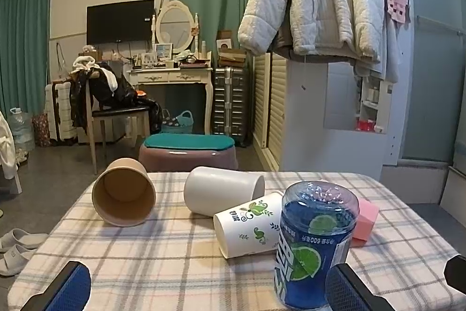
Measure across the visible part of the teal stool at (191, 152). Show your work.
True size ≈ 31.5 cm
Edge pixels: (139, 152), (235, 152)
Size in pixels = 235 - 139 = 96 px
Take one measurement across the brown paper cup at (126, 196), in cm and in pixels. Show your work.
True size ≈ 9.3 cm
Edge pixels: (102, 172), (147, 217)
Size in pixels = √((147 - 102)² + (217 - 172)²) = 64 px
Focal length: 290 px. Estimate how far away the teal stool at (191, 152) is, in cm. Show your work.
Distance = focal length × true size / size in pixels = 290 × 31.5 / 96 = 95.2 cm
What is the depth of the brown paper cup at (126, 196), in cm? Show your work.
Distance = focal length × true size / size in pixels = 290 × 9.3 / 64 = 42.1 cm
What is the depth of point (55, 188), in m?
1.736
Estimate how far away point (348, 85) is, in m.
1.396
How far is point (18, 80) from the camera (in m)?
2.803
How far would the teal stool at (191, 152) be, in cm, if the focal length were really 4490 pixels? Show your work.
Distance = focal length × true size / size in pixels = 4490 × 31.5 / 96 = 1473.3 cm
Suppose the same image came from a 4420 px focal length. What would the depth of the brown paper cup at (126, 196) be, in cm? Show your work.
Distance = focal length × true size / size in pixels = 4420 × 9.3 / 64 = 642.3 cm
